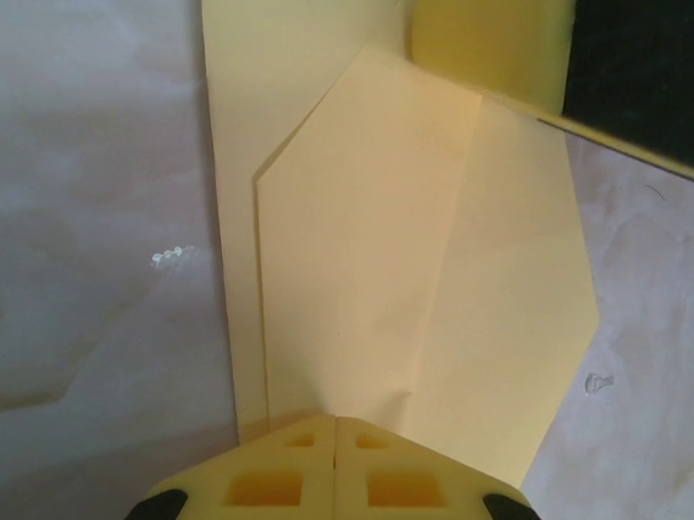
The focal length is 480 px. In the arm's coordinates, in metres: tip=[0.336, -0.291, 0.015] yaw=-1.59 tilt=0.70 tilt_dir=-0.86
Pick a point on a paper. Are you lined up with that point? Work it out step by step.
Paper: pixel (284, 32)
Spot straight below the gripper: (330, 438)
Gap right in the image ≈ -0.012 m
Gap up in the image ≈ 0.078 m
Image right, in the arm's axes = (cos(yaw), sin(yaw)) = (cos(-1.59), sin(-1.59)) = (-0.019, -1.000)
Image up, in the arm's axes = (-sin(yaw), cos(yaw)) = (1.000, -0.019)
Move = gap right × image right + gap up × image up = -0.012 × (-0.019, -1.000) + 0.078 × (1.000, -0.019) = (0.078, 0.011) m
Goal = tip + move = (0.336, -0.291) + (0.078, 0.011) = (0.414, -0.280) m
Length of the move = √(0.078² + 0.011²) = 0.079 m
Lined up (within 0.02 m)? 0.079 ≥ 0.02, so no
